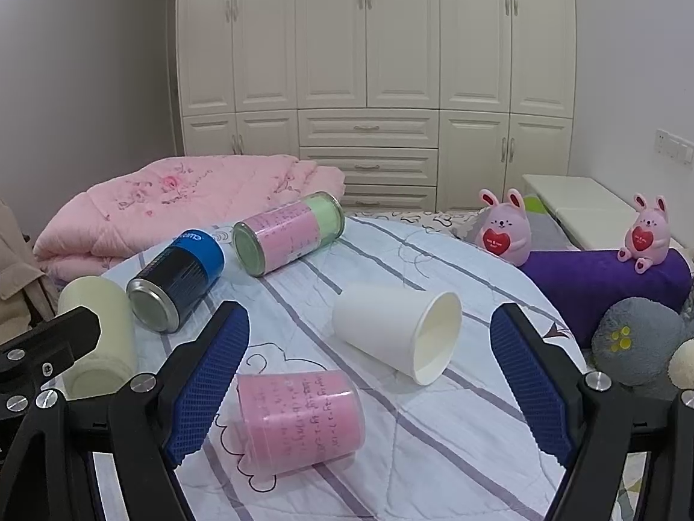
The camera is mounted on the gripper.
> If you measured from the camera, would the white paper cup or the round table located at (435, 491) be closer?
the round table
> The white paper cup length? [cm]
10.4 centimetres
